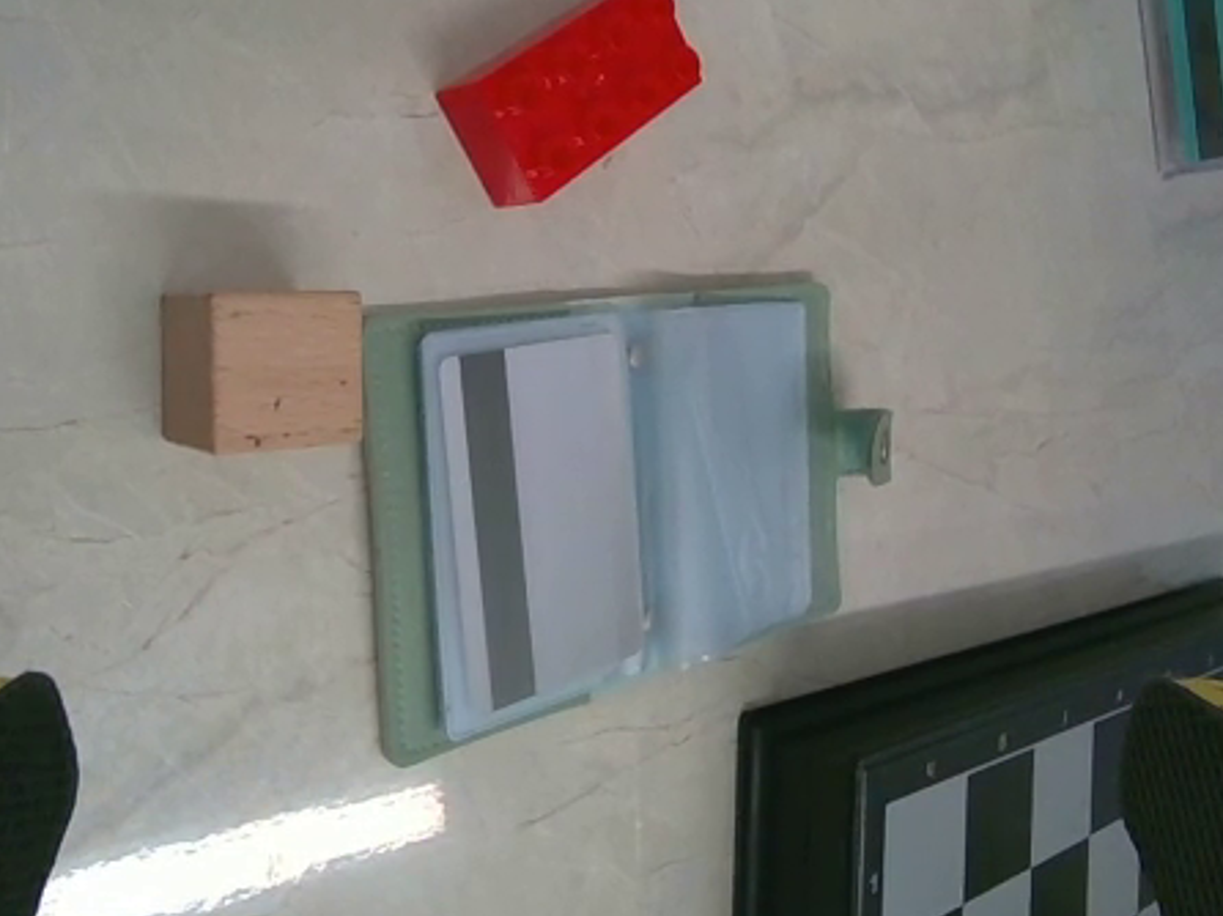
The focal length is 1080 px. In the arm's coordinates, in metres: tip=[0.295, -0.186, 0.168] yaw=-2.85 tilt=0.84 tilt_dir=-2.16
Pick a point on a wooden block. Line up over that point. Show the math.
Wooden block: pixel (259, 366)
Where the gripper would land: (88, 537)
Error right in the picture ≈ 0.020 m
Error up in the picture ≈ 0.033 m
Picture right, in the arm's axes = (cos(yaw), sin(yaw)) = (cos(-2.85), sin(-2.85)) = (-0.958, -0.287)
Picture up, in the arm's axes = (-sin(yaw), cos(yaw)) = (0.287, -0.958)
Move = error right × picture right + error up × picture up = 0.020 × (-0.958, -0.287) + 0.033 × (0.287, -0.958) = (-0.010, -0.037) m
New position = tip + move = (0.295, -0.186) + (-0.010, -0.037) = (0.285, -0.223) m
Length of the move = √((-0.010)² + (-0.037)²) = 0.038 m
Lined up before the move (within 0.02 m)? 0.038 ≥ 0.02, so no
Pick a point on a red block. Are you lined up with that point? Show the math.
Red block: pixel (533, 119)
Where the gripper would land: (88, 537)
Error right in the picture ≈ 0.089 m
Error up in the picture ≈ 0.089 m
Picture right, in the arm's axes = (cos(yaw), sin(yaw)) = (cos(-2.85), sin(-2.85)) = (-0.958, -0.287)
Picture up, in the arm's axes = (-sin(yaw), cos(yaw)) = (0.287, -0.958)
Move = error right × picture right + error up × picture up = 0.089 × (-0.958, -0.287) + 0.089 × (0.287, -0.958) = (-0.060, -0.111) m
New position = tip + move = (0.295, -0.186) + (-0.060, -0.111) = (0.235, -0.297) m
Length of the move = √((-0.060)² + (-0.111)²) = 0.126 m
Lined up (within 0.02 m)? 0.126 ≥ 0.02, so no
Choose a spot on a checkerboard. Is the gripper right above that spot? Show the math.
Checkerboard: pixel (1002, 876)
Where the gripper would land: (88, 537)
Error right in the picture ≈ 0.261 m
Error up in the picture ≈ -0.131 m
Picture right, in the arm's axes = (cos(yaw), sin(yaw)) = (cos(-2.85), sin(-2.85)) = (-0.958, -0.287)
Picture up, in the arm's axes = (-sin(yaw), cos(yaw)) = (0.287, -0.958)
Move = error right × picture right + error up × picture up = 0.261 × (-0.958, -0.287) + (-0.131) × (0.287, -0.958) = (-0.288, 0.051) m
New position = tip + move = (0.295, -0.186) + (-0.288, 0.051) = (0.007, -0.135) m
Length of the move = √((-0.288)² + 0.051²) = 0.292 m
Lined up (within 0.02 m)? 0.292 ≥ 0.02, so no
